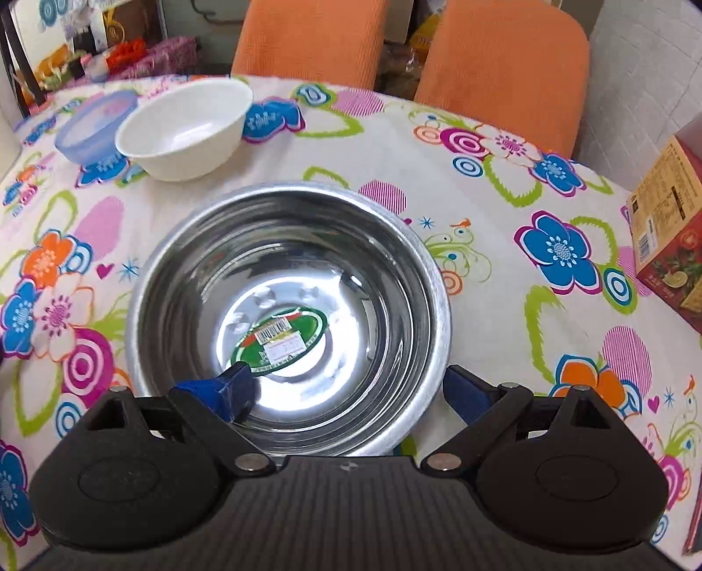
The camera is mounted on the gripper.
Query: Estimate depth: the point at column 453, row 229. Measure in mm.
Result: 233 millimeters
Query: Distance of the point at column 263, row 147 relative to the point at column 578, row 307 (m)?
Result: 0.293 meters
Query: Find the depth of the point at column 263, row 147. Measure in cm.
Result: 26.6 centimeters
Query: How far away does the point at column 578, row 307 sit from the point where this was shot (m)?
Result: 0.207 meters
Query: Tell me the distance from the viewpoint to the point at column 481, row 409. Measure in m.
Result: 0.099 meters
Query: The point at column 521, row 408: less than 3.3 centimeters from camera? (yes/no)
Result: no
